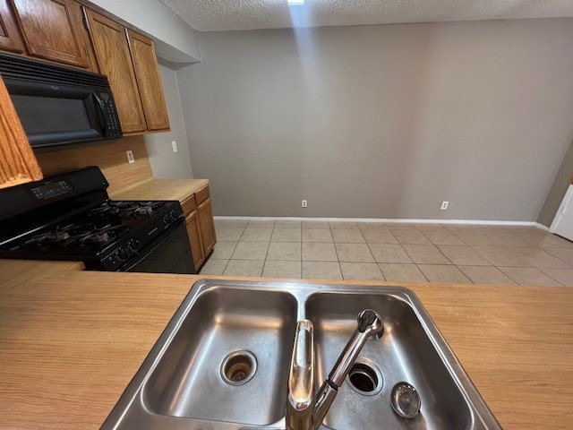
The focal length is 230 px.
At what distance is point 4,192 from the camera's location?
1.22 metres

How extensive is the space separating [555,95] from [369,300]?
3.73 m

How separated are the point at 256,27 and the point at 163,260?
2.65 meters

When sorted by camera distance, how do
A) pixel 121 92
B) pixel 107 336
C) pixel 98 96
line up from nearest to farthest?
1. pixel 107 336
2. pixel 98 96
3. pixel 121 92

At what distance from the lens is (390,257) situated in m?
2.59

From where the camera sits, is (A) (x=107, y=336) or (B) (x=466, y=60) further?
(B) (x=466, y=60)

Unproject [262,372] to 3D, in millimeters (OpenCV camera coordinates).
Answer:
(-72, 475, 696)

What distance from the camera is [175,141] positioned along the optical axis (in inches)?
116

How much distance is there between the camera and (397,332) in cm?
77

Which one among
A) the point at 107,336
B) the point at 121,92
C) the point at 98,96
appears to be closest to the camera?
the point at 107,336

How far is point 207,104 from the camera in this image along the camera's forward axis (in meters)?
3.00

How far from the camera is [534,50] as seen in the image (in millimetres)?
2506

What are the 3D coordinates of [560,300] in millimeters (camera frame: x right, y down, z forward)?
(869, 272, 731)

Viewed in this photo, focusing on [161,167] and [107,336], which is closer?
[107,336]

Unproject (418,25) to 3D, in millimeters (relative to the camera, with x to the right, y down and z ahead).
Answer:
(1445, -2071, 2516)

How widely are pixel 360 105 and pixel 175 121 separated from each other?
7.66 ft

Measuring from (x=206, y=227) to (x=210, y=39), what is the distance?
2.23 m

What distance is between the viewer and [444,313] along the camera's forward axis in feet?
2.27

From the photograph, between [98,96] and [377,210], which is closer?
[98,96]

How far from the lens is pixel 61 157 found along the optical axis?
1592 millimetres

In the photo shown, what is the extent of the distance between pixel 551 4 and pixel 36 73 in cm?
395

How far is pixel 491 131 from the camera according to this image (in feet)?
9.23

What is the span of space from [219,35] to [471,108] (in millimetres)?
3112
